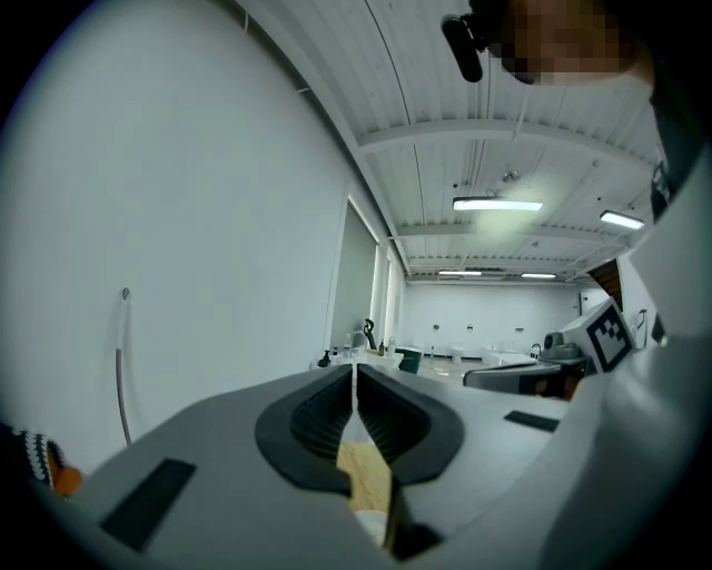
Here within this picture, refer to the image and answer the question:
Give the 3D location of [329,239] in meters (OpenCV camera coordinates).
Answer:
(-0.203, -0.353, 1.303)

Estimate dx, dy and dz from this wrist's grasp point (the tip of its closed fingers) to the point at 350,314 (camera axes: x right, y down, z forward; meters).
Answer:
(-0.061, 0.319, 1.910)

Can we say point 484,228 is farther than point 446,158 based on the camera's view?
Yes

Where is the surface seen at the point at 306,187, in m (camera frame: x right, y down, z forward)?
(-0.329, -0.652, 1.016)

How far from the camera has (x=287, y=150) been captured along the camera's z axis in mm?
830

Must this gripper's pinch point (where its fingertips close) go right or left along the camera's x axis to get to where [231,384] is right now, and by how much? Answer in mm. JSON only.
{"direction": "left", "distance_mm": 539}

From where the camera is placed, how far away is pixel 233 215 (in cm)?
59.2

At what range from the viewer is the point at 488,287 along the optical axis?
4132 millimetres

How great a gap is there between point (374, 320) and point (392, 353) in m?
1.136

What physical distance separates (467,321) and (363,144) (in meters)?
4.896

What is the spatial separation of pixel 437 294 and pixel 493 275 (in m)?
1.731

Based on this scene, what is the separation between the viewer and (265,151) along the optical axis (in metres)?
0.690

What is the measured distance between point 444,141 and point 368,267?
195.4 centimetres

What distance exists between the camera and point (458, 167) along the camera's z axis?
1526mm

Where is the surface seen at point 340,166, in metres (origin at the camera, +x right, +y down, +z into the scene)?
(-0.141, -1.158, 1.447)

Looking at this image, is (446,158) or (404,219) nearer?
(446,158)

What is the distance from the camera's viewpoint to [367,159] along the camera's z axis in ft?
5.181

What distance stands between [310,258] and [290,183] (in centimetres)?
49.7

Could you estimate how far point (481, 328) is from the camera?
4.065 meters

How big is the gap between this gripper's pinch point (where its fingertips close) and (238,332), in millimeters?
742

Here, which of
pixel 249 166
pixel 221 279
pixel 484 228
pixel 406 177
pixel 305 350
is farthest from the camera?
pixel 484 228

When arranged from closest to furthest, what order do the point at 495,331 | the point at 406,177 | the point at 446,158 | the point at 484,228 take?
the point at 446,158 < the point at 406,177 < the point at 484,228 < the point at 495,331

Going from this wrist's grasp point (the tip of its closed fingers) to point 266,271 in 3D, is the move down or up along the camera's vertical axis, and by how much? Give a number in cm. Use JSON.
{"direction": "up", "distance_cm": 11.8}

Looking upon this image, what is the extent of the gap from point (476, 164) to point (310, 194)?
1866mm

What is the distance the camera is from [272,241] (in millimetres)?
796

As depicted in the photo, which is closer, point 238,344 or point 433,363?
point 238,344

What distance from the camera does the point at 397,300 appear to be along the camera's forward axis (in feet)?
13.818
